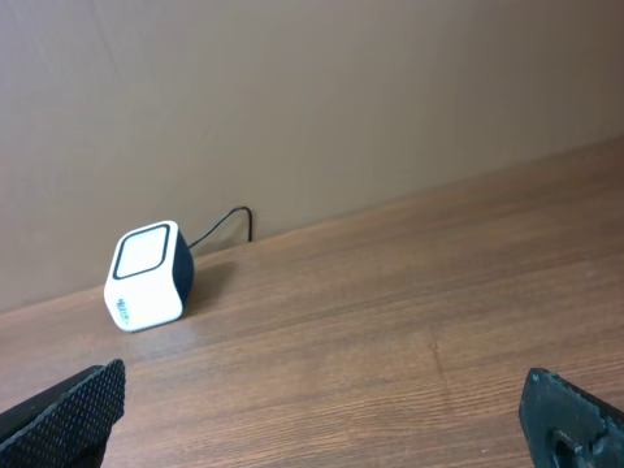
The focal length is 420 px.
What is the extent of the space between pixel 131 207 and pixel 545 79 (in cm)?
61.4

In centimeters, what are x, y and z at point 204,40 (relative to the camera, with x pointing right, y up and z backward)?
(-13.7, 24.7, -53.7)

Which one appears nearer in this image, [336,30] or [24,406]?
[24,406]

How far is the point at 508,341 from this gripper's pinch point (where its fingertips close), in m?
0.285

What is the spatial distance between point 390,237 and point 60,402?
0.484 m

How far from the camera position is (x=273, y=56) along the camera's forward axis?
54.4 centimetres

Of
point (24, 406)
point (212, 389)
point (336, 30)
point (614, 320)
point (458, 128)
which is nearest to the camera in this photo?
point (24, 406)

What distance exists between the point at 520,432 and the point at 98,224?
620mm

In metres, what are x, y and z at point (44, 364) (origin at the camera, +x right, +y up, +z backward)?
(-0.329, -0.161, -0.520)

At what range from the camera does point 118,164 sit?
61.0 centimetres

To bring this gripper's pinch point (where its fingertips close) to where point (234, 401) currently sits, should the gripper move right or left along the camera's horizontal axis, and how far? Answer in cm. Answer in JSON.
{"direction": "left", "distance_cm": 6.8}

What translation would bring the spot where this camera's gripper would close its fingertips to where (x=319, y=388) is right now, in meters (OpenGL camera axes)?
(0.005, -0.093, -0.254)

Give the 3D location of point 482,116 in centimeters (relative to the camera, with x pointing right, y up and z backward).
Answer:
(23.7, 16.3, -57.7)

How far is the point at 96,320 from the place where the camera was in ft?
1.914

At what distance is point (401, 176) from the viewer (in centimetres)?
61.6

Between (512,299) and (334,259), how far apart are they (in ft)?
0.726

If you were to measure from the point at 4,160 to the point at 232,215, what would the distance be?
33.2 centimetres

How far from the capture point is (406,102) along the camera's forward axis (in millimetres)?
570

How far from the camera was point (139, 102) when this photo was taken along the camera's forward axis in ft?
1.873

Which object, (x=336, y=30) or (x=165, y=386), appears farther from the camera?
(x=336, y=30)

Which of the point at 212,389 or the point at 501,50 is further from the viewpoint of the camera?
the point at 501,50

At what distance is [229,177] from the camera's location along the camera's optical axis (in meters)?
0.619

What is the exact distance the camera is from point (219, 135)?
59.1 centimetres

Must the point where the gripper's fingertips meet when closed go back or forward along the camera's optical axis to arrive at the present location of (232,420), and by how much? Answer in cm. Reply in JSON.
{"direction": "forward", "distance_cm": 25.3}

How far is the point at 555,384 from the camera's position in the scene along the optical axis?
0.268 ft

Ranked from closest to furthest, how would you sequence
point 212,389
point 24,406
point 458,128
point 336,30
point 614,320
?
point 24,406 → point 614,320 → point 212,389 → point 336,30 → point 458,128

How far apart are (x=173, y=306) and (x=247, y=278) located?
0.323ft
